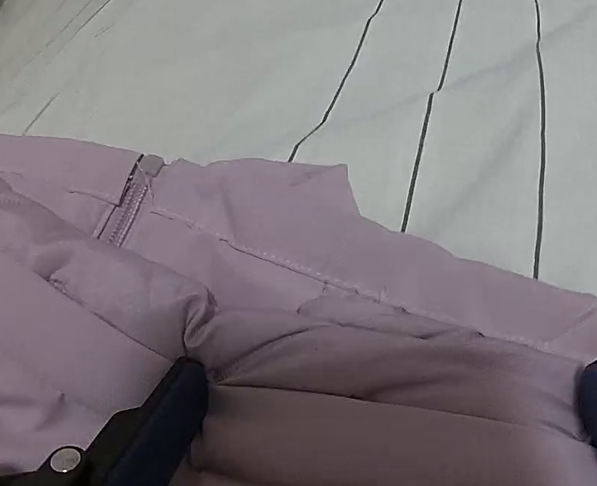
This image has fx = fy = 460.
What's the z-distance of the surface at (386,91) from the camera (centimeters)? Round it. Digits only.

22

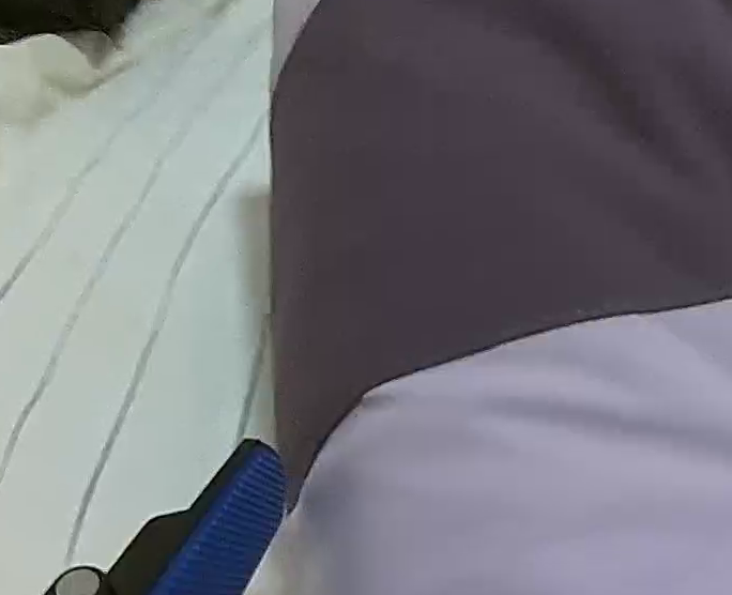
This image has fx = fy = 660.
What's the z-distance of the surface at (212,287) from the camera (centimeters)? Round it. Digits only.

31

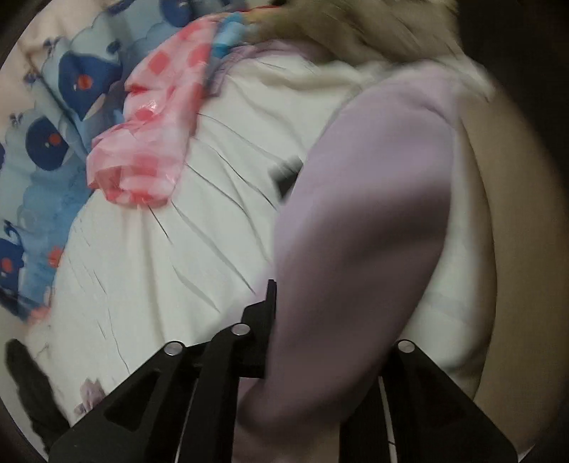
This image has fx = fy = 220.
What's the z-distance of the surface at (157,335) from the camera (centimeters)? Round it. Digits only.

20

